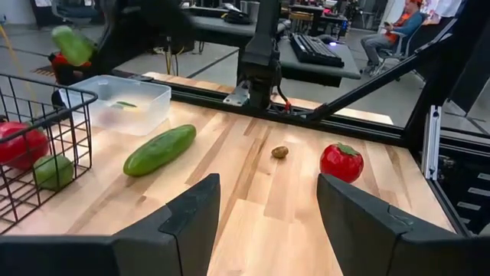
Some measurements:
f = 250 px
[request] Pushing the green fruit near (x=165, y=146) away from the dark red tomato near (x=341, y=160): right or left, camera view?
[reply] Left
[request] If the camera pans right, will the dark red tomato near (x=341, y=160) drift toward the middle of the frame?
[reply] Yes
